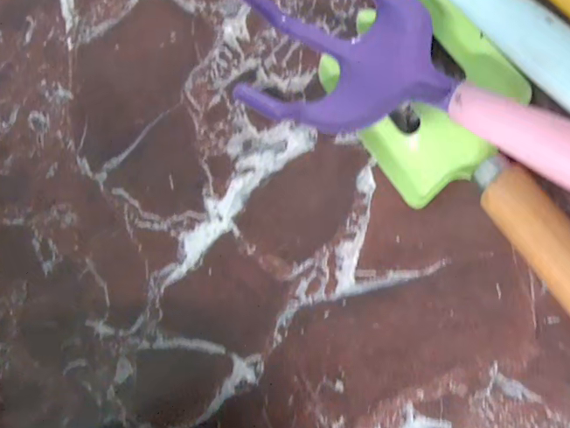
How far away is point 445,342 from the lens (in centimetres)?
25.1

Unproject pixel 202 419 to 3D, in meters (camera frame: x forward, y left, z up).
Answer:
(0.321, 0.035, -0.094)

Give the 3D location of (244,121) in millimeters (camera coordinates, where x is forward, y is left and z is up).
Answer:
(316, 16, 44)

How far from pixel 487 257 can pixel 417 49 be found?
0.290 feet

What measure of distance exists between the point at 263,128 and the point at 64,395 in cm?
17.6

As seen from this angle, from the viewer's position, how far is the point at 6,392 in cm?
39.5

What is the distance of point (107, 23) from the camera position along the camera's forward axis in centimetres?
37.1

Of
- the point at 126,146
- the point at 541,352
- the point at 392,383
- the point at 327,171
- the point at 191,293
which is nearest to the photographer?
the point at 541,352

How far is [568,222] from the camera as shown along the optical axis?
207mm

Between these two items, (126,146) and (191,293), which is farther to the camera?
(126,146)

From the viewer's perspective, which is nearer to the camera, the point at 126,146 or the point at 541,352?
the point at 541,352

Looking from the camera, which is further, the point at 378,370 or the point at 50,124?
the point at 50,124

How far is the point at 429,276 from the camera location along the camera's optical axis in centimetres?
25.6

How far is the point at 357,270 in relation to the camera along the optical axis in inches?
10.88

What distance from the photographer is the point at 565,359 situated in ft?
0.727

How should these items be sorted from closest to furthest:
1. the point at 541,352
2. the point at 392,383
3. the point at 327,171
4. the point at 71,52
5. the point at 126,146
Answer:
1. the point at 541,352
2. the point at 392,383
3. the point at 327,171
4. the point at 126,146
5. the point at 71,52

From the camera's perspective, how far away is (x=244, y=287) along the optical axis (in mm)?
311

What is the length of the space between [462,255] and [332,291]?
65 mm

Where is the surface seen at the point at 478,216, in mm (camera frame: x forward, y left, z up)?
(245, -84, -1)

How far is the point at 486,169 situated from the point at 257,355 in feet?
0.471

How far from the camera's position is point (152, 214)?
345 millimetres

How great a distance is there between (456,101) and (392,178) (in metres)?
0.047

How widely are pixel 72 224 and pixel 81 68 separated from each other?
0.082 metres
